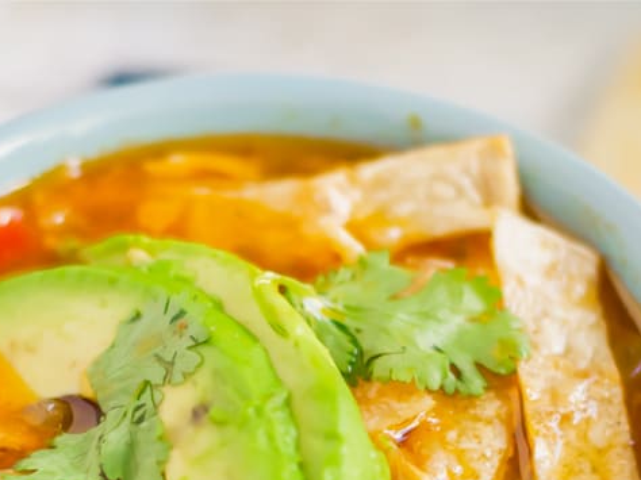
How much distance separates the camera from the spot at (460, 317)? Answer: The camera depth at the spot at (460, 317) is 281 millimetres.
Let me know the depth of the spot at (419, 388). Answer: The spot at (419, 388) has a depth from the camera of 274 millimetres.
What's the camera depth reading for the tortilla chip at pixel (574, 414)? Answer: The estimated depth of the tortilla chip at pixel (574, 414) from the camera is 278 millimetres.
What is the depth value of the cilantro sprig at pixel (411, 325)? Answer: Seen from the camera, the cilantro sprig at pixel (411, 325) lies at a depth of 276 millimetres.
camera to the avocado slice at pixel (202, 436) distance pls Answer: The range from the camera to the avocado slice at pixel (202, 436) is 258 millimetres.
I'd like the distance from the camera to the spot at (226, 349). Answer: The camera depth at the spot at (226, 349) is 261 millimetres.
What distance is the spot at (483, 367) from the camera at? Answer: The range from the camera to the spot at (483, 367) is 282 millimetres.
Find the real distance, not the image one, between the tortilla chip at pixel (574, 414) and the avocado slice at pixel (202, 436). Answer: The 3D distance between the tortilla chip at pixel (574, 414) and the avocado slice at pixel (202, 436) comes to 51 millimetres.
